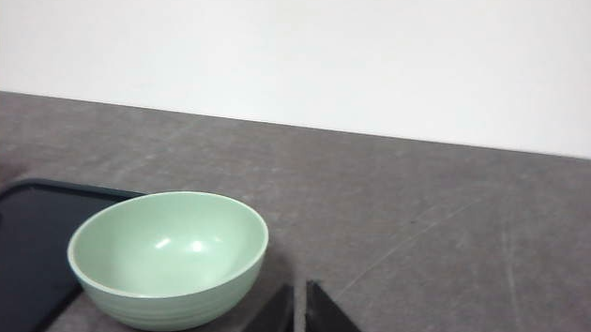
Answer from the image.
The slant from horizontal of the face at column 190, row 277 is 3°.
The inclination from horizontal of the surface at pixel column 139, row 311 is 80°.
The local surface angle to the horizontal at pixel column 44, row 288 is 3°.
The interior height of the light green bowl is 5 centimeters.
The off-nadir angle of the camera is 67°.
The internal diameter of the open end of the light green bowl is 13 centimeters.
